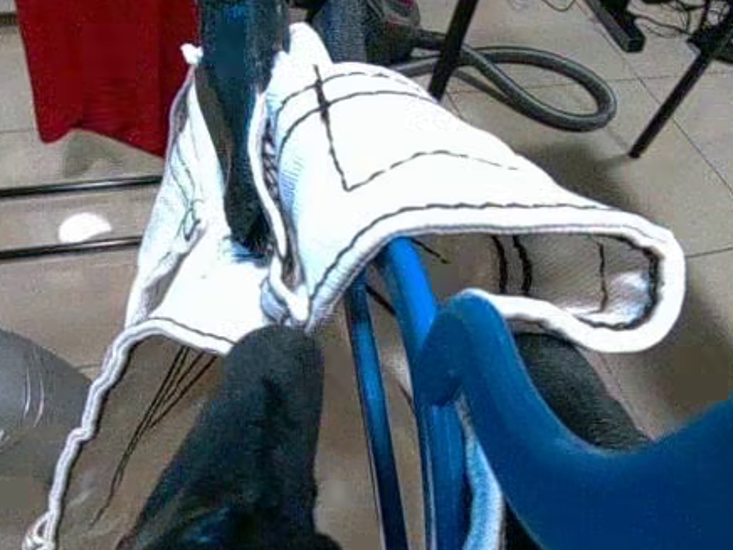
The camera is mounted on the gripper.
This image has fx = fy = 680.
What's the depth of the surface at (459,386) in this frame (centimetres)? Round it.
7 centimetres from the camera.
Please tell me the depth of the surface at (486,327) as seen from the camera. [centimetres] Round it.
The surface at (486,327) sits about 7 centimetres away.
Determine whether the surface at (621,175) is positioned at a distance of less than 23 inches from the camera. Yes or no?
no
